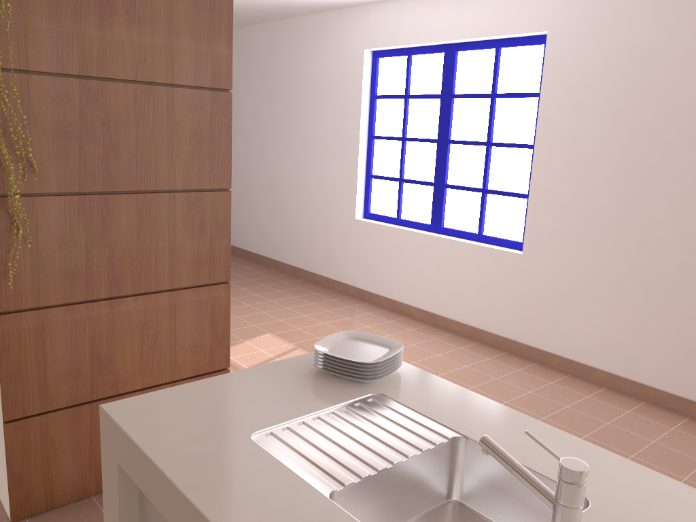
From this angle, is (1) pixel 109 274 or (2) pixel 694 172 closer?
(1) pixel 109 274

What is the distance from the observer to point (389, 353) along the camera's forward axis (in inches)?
66.1

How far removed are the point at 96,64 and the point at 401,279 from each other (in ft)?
10.8

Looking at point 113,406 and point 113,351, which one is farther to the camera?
point 113,351

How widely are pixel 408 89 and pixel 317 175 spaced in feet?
4.17

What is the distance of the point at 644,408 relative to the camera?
11.3ft

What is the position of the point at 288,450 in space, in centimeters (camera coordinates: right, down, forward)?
(-13, 41, 129)

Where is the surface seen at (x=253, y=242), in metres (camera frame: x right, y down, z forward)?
(-1.04, -0.20, 6.68)

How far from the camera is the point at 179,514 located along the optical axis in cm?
113

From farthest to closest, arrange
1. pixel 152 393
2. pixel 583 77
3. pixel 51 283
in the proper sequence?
pixel 583 77, pixel 51 283, pixel 152 393

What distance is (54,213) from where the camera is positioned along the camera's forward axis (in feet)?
6.88

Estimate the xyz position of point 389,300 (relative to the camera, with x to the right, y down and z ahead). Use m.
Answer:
(0.35, 0.34, 5.11)

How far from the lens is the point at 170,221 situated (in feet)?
7.81

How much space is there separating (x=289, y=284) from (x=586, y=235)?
2.93 meters

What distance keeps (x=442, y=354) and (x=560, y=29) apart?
2214mm

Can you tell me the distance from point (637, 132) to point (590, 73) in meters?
0.47

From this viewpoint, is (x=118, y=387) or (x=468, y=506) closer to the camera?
(x=468, y=506)

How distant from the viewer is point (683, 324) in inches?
132

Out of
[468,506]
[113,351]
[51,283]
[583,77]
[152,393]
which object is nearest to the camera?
[468,506]

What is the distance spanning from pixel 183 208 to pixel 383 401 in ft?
4.20

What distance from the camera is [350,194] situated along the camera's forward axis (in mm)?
5370

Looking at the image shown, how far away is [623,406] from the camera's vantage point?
3.46m

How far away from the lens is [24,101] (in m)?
1.97
